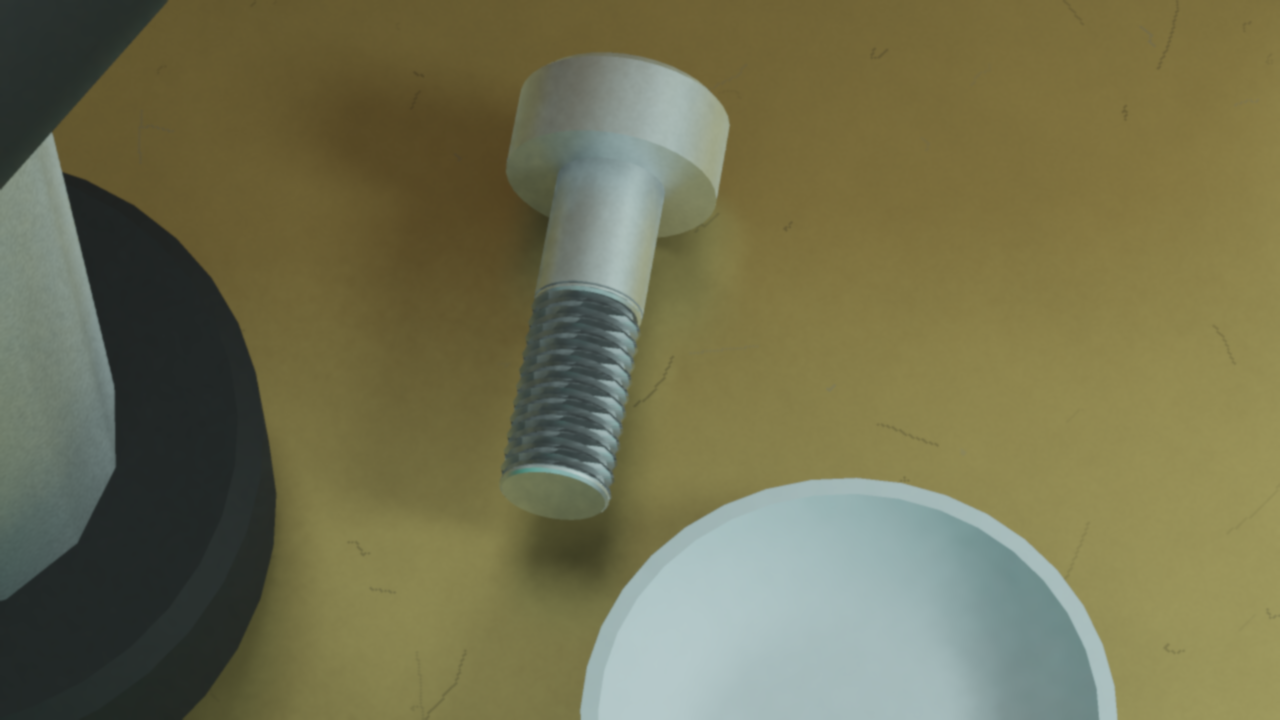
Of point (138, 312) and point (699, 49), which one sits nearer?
point (138, 312)

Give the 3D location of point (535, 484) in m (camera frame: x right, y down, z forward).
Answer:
(-0.018, 0.021, 0.885)

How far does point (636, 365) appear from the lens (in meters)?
0.921

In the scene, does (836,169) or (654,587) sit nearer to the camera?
(654,587)

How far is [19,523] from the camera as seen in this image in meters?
0.847

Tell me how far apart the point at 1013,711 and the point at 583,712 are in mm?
75

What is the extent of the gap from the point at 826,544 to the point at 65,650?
0.133 m

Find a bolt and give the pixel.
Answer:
(607, 214)

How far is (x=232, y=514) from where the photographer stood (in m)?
0.871

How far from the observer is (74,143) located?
0.944m

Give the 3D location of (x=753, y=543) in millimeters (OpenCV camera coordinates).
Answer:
(20, 32, 888)

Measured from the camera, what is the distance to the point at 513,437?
0.891 meters

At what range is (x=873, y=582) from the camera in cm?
89.2

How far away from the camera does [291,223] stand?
3.069ft

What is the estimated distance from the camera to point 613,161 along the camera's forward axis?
2.976 feet

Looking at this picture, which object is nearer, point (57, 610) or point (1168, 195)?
point (57, 610)

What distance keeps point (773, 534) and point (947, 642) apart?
3.5 cm

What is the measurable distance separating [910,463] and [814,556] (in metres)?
0.031
